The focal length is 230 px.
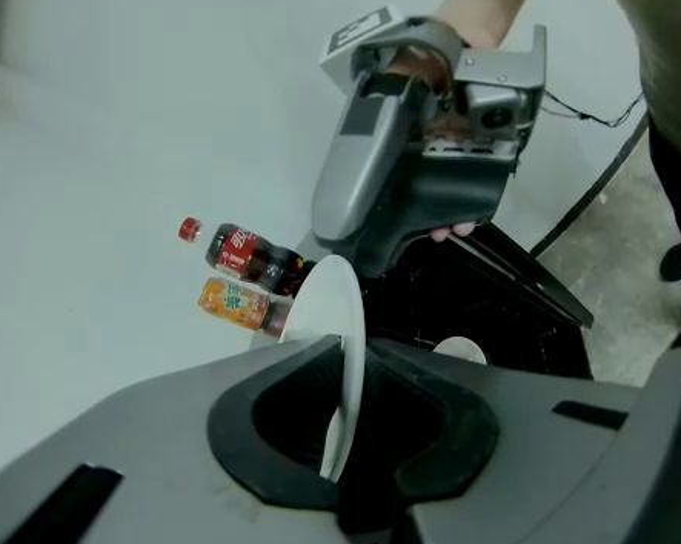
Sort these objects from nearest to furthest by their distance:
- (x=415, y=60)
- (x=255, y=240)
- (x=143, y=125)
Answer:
1. (x=415, y=60)
2. (x=255, y=240)
3. (x=143, y=125)

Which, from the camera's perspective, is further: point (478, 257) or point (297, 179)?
point (297, 179)

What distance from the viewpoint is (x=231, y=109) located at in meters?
0.482

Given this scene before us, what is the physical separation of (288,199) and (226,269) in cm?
47.0

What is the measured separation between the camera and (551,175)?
60.5 cm

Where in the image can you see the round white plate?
(334,325)

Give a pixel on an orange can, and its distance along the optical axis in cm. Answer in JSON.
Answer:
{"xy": [237, 305], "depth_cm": 36.1}

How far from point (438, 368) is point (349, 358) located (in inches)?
1.67

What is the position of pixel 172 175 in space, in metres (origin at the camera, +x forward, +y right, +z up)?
(0.593, -0.533, 0.283)

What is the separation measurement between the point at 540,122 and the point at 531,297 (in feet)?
1.770

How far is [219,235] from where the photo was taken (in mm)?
250

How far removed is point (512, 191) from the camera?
2.141ft

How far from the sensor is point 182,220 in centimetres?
59.8

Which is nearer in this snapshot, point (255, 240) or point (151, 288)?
point (255, 240)

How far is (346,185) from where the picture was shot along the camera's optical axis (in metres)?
0.104

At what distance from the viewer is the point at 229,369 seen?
74 millimetres

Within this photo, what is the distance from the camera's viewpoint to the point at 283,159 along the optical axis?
585 millimetres

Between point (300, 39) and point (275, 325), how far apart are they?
0.629 m

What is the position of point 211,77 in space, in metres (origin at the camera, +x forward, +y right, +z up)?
(0.416, -0.338, 0.483)
